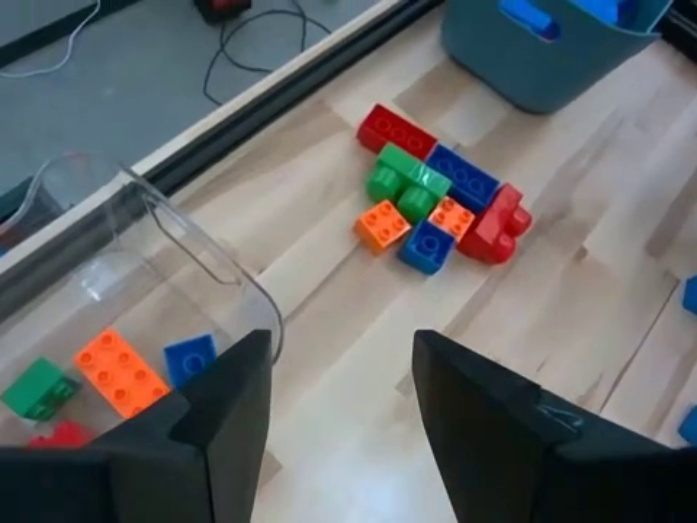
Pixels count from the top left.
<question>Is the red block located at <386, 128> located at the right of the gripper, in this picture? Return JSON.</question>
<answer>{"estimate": true}</answer>
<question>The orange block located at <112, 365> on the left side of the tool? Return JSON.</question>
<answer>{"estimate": true}</answer>
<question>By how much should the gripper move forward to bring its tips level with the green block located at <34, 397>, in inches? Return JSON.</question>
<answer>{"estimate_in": 5.2}</answer>
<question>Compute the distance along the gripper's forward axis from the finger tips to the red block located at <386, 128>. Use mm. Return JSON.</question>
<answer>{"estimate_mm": 333}</answer>
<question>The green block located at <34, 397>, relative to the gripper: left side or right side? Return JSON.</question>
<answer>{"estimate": "left"}</answer>
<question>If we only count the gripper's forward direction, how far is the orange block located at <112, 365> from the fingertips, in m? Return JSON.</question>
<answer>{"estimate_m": 0.163}</answer>
